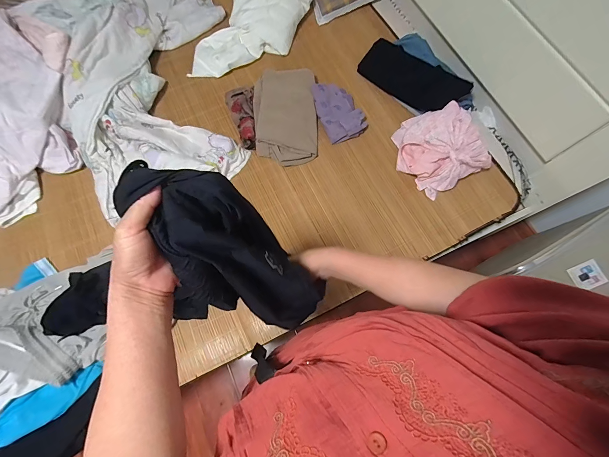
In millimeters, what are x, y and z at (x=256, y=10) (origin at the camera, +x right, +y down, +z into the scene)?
(-173, -791, 1074)

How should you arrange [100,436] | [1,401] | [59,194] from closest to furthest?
1. [100,436]
2. [1,401]
3. [59,194]

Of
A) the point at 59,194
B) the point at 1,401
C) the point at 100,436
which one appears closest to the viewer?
the point at 100,436

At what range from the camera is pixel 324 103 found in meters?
1.037

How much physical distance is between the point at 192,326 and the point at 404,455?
0.759 m

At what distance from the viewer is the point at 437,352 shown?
0.233 m

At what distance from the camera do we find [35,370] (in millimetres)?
735

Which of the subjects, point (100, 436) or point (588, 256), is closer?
point (100, 436)

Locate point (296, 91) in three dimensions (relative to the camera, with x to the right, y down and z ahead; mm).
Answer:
(-27, -462, 1001)

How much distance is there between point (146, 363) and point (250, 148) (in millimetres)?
848

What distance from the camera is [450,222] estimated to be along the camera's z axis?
3.062ft

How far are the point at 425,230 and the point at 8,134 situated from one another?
4.257 feet

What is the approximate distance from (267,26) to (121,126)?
62.4cm

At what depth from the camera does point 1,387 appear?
0.734m

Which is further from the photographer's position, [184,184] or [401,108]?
[401,108]

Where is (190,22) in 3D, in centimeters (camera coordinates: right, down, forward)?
(-43.9, -79.1, 113.6)

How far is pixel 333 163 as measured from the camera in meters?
1.011

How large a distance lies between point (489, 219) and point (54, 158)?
1.407m

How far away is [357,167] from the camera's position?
101.3cm

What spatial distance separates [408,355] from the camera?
24.4cm

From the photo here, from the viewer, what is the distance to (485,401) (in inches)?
7.60

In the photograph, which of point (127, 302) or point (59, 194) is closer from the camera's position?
point (127, 302)

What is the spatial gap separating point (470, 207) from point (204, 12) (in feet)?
3.993
